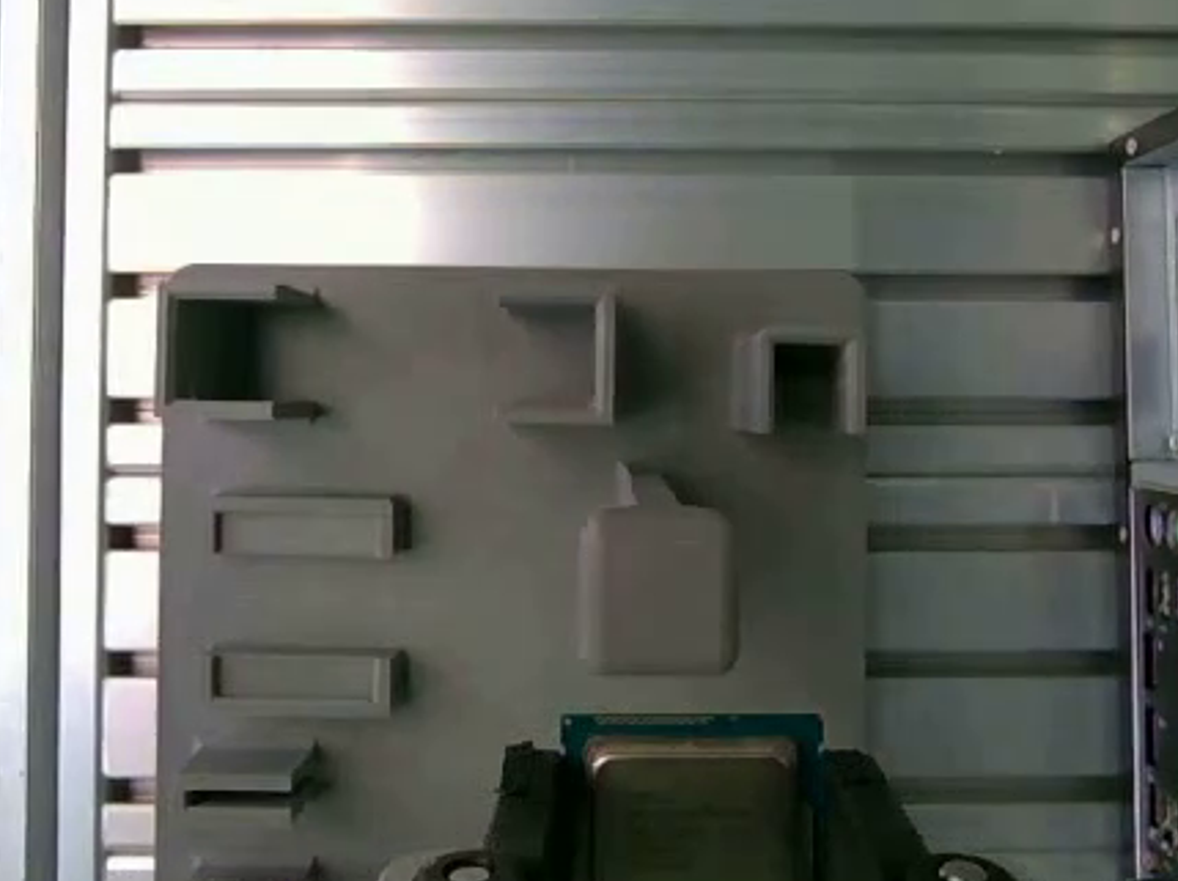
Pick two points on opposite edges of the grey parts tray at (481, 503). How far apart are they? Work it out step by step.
Physical size ≈ 21.6 cm
Opposite edges: (163, 590), (863, 590)
Apparent size = 863 − 163 = 700 px
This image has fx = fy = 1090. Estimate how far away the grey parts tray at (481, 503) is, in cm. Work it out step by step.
Depth = focal length × physical size ÷ apparent size = 1090 × 21.6 ÷ 700 = 33.6 cm
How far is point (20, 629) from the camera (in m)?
0.339
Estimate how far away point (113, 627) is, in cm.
34.0
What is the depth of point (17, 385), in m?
0.341
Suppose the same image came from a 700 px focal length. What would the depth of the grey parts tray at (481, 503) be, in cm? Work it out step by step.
Depth = focal length × physical size ÷ apparent size = 700 × 21.6 ÷ 700 = 21.6 cm
